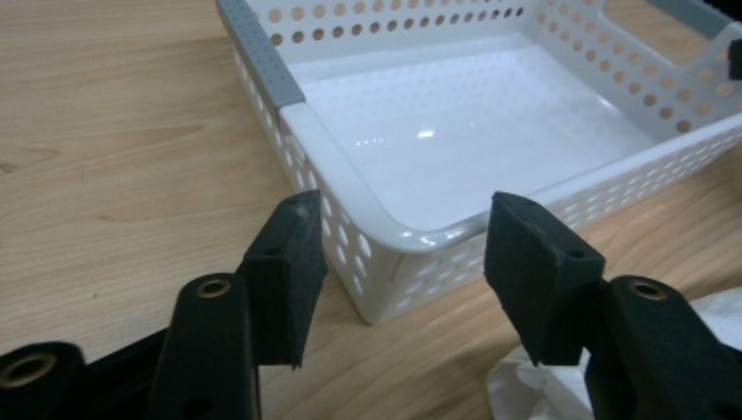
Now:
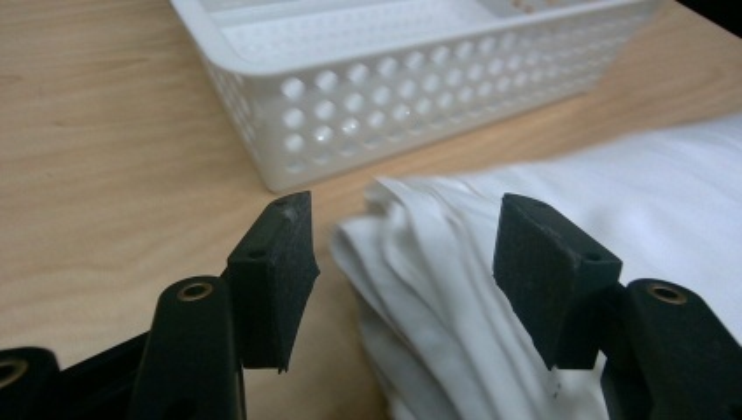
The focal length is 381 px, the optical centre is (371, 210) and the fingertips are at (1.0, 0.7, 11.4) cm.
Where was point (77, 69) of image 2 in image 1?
[123, 140]
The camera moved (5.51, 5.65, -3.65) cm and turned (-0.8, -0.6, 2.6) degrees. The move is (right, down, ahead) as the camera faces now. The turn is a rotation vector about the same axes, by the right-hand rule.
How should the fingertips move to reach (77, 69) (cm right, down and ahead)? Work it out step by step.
Same point in image 1: (123, 140)
Lens distortion: small
With the camera's turn undone = (123, 140) rotated by (0.8, 0.6, -2.6) degrees = (125, 146)
Shift in y = 146 - 69 = 77 px
Pixels from centre = 146 - 210 = -64 px
Depth = (focal length * move down - pixels from centre * move ahead) / shift = (381 * 5.65 - (-64) * (-3.65)) / 77 = (2152.65 - 233.6) / 77 = 1919.05 / 77 = 24.9 cm
Right of the camera: about -19.4 cm
Down from the camera: about -9.3 cm
From the fingertips = (right, down, depth) - fingertips = (-19.4, -9.3, 24.9) - (1.0, 0.7, 11.4) = (-20.4, -10.0, 13.5) cm
Between the fingers? no
